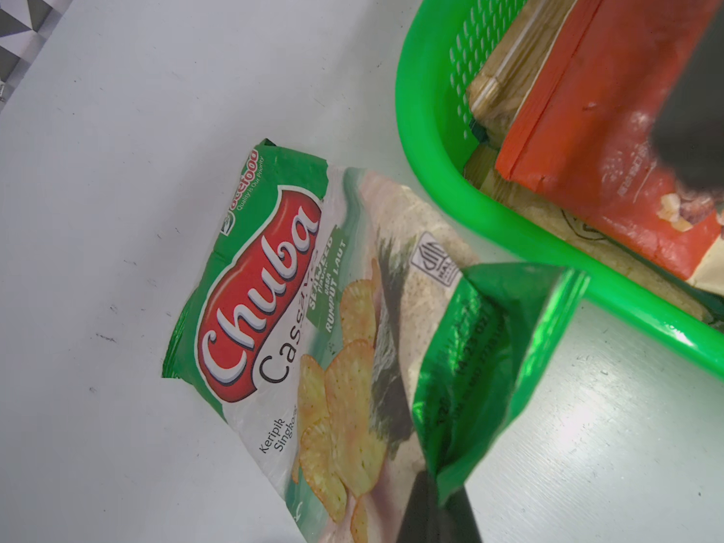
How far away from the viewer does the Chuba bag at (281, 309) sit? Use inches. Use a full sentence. From the look of it, the Chuba bag at (281, 309) is 7.7 in from the camera.
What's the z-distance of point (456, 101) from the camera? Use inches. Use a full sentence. From the look of it, point (456, 101) is 7.4 in from the camera.
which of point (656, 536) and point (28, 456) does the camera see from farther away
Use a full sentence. Of point (656, 536) and point (28, 456), the more distant from the viewpoint is point (28, 456).
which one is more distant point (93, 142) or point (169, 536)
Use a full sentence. Comparing how far point (93, 142) and point (169, 536) are from the camera, the farther is point (93, 142).
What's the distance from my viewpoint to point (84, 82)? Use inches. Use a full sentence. In camera coordinates, point (84, 82) has a depth of 13.6 in.
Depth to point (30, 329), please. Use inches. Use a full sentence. The depth at point (30, 329) is 13.4 in.
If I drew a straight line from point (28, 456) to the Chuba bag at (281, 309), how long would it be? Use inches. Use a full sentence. Between point (28, 456) and the Chuba bag at (281, 309), the distance is 12.1 in.
